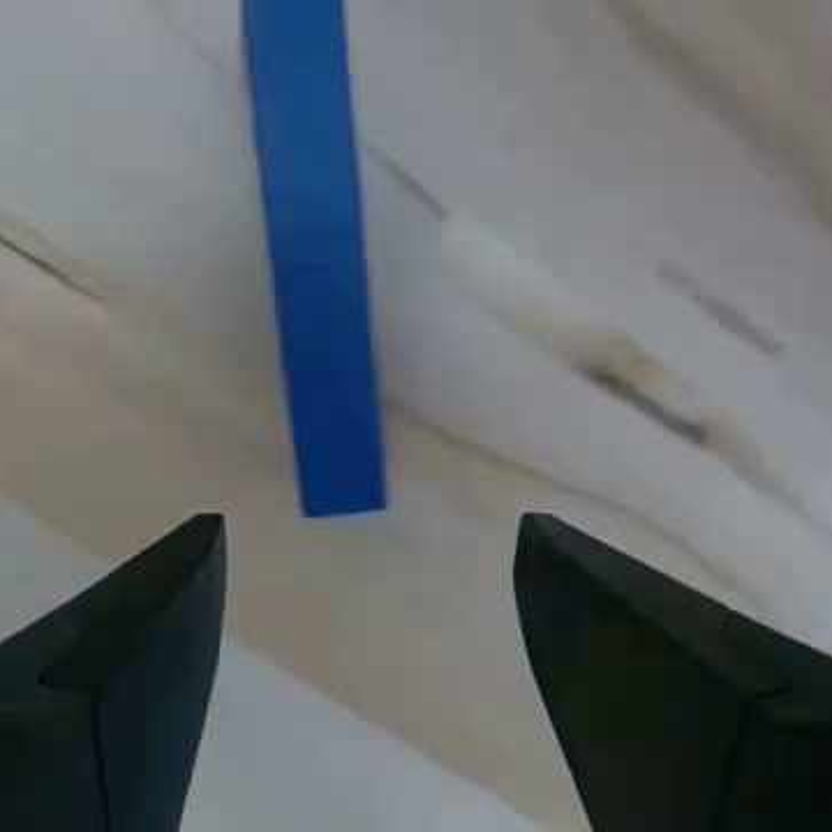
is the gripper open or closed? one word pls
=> Open
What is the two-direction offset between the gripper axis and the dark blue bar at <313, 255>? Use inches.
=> 0.4 inches left and 1.6 inches up, then it's aligned.
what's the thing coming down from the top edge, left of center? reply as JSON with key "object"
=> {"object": "flat blue strip"}
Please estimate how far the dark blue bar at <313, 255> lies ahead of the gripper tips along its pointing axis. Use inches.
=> Approximately 0.5 inches.
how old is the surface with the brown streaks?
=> Can't tell from a photo.
